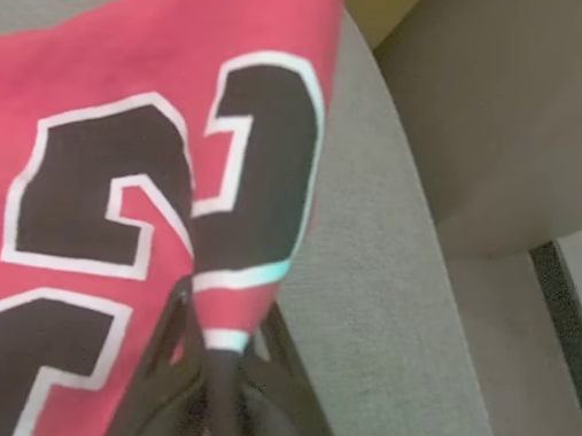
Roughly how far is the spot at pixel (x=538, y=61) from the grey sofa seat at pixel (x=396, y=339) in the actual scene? Approximately 33.2 centimeters.
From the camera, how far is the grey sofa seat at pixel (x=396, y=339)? Approximately 25.6 centimeters.
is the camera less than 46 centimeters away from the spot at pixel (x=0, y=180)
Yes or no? Yes.
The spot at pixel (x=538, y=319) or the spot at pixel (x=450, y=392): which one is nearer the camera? The spot at pixel (x=450, y=392).
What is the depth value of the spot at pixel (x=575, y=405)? Approximately 84.2 centimeters.
